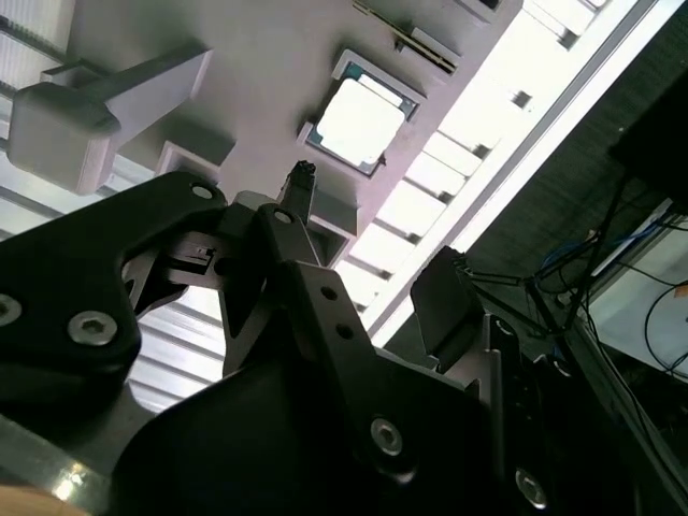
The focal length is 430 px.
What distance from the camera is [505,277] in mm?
1312

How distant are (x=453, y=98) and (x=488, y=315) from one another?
0.598ft

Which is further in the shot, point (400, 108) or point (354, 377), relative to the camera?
point (400, 108)

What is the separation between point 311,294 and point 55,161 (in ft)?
0.37

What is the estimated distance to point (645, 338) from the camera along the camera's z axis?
1329 millimetres

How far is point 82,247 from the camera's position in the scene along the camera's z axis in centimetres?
7.4

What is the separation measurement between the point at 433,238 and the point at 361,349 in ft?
0.85

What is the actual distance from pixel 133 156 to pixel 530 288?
1.16 m

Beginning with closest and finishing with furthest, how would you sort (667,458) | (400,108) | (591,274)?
(400,108), (667,458), (591,274)

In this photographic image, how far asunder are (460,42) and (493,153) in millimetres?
78

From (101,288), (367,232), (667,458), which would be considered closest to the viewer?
(101,288)

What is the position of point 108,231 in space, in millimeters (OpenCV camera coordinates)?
(-44, -5, 80)

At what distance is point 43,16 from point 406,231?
0.876ft

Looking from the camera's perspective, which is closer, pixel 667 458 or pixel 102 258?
pixel 102 258

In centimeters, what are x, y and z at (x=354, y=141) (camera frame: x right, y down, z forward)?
(0.7, -7.1, 26.3)

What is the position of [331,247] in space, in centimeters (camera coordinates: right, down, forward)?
(-0.7, -0.6, 29.7)

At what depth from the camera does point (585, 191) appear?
1203 mm

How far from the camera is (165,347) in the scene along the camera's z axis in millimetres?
397

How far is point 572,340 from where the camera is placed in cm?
103.0

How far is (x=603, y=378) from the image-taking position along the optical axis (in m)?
1.02

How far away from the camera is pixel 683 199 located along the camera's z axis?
0.91 meters

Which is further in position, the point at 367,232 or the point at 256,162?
the point at 367,232

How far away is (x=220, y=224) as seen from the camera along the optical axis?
0.350ft
